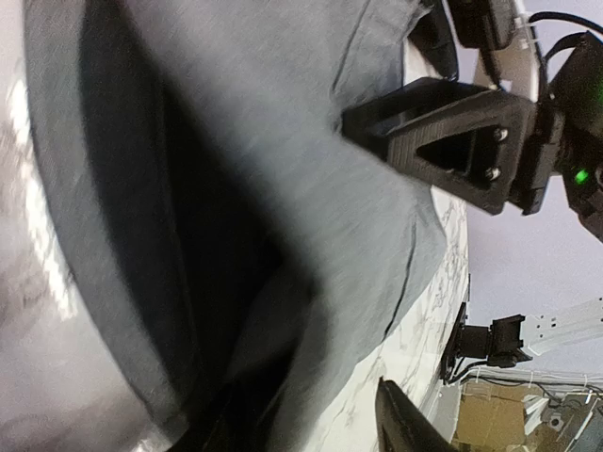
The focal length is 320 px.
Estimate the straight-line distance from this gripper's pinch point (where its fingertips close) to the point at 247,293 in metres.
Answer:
0.044

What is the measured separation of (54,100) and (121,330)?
0.220 feet

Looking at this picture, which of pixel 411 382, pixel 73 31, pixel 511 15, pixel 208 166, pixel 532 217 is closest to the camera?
pixel 73 31

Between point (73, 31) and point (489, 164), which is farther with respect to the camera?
point (489, 164)

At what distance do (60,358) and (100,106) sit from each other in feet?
0.228

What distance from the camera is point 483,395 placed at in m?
0.731

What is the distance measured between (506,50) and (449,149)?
0.073 meters

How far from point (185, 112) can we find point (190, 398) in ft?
0.315

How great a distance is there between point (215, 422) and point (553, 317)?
54.2 cm

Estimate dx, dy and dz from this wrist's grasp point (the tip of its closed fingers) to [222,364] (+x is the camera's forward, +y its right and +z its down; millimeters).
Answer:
(14, -32, -5)

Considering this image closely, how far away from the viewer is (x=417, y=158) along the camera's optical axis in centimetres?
13.7

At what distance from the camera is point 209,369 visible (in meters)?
0.103

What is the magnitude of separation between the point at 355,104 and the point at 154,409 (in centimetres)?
18.5

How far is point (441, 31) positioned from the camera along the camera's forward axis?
12.24 inches

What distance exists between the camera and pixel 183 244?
9.7cm

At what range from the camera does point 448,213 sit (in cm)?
44.5

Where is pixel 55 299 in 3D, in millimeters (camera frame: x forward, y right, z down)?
(63, -65, 17)

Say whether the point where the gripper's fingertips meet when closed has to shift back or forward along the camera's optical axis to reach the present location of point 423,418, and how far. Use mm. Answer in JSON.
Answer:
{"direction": "back", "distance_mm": 26}

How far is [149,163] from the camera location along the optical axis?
86mm

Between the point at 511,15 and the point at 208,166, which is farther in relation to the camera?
the point at 511,15

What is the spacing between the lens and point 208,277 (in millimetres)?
104

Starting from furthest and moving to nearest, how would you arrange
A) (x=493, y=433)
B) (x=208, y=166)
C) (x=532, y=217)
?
(x=493, y=433) > (x=532, y=217) > (x=208, y=166)

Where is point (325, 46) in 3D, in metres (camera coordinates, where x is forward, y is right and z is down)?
(0.152, 0.010, -0.101)

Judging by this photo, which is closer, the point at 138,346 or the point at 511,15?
the point at 138,346

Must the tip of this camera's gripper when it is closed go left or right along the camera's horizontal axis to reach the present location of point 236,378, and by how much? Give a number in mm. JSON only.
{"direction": "left", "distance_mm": 26}

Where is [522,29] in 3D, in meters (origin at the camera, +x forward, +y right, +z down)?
(0.125, 0.120, -0.114)

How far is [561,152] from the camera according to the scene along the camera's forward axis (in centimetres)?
17.6
